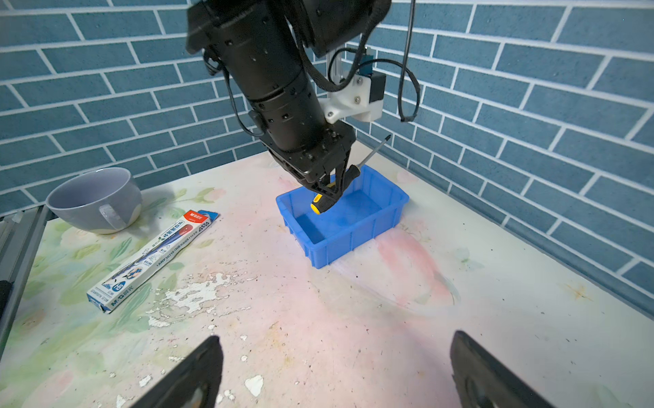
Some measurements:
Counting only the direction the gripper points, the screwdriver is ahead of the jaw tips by 20cm.
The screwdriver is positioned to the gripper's left.
